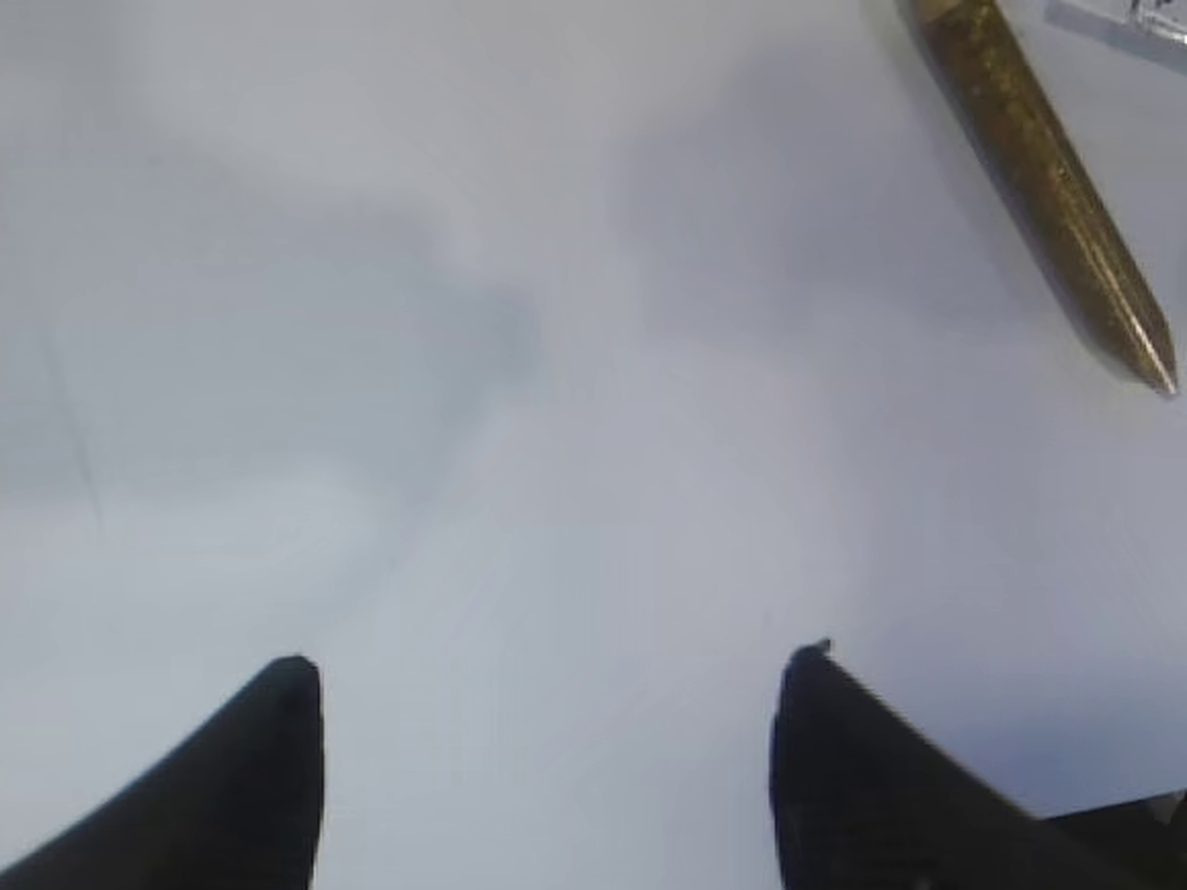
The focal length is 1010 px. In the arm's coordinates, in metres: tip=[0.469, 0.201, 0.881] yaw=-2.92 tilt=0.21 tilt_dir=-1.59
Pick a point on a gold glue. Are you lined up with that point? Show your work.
Gold glue: pixel (1044, 185)
Spot straight below the gripper: (518, 515)
Offset right in the picture ≈ 0.112 m
Offset up in the picture ≈ 0.074 m
Picture right, in the arm's axes = (cos(yaw), sin(yaw)) = (cos(-2.92), sin(-2.92)) = (-0.976, -0.220)
Picture up, in the arm's axes = (-sin(yaw), cos(yaw)) = (0.220, -0.976)
Move = offset right × picture right + offset up × picture up = 0.112 × (-0.976, -0.220) + 0.074 × (0.220, -0.976) = (-0.093, -0.097) m
Target = tip + move = (0.469, 0.201) + (-0.093, -0.097) = (0.376, 0.104) m
Distance to move = √((-0.093)² + (-0.097)²) = 0.134 m
Lined up (within 0.02 m)? 0.134 ≥ 0.02, so no
